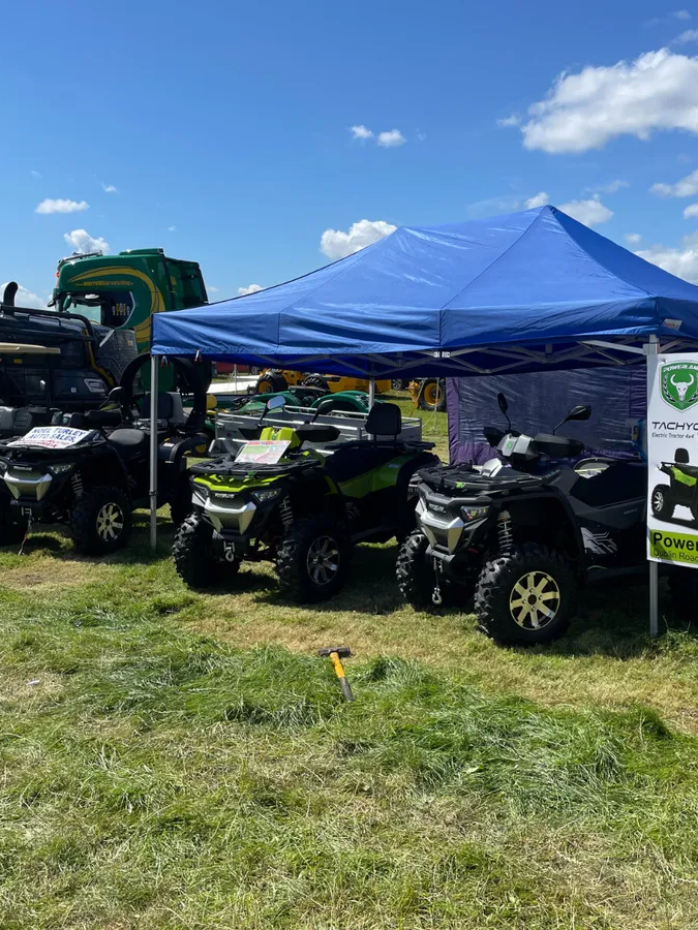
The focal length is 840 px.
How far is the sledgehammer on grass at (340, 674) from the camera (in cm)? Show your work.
Endpoints: (323, 647), (354, 699)
True size ≈ 32.2 cm
Size in pixels = √((354 − 323)² + (699 − 647)²) = 61 px
Distance = focal length × true size ÷ size in pixels = 840 × 32.2 ÷ 61 = 443.4 cm
